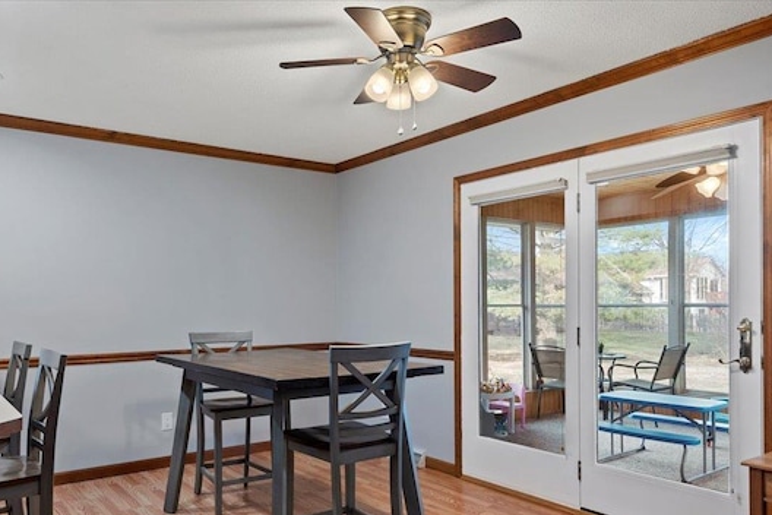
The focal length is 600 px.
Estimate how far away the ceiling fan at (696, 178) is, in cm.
275.4
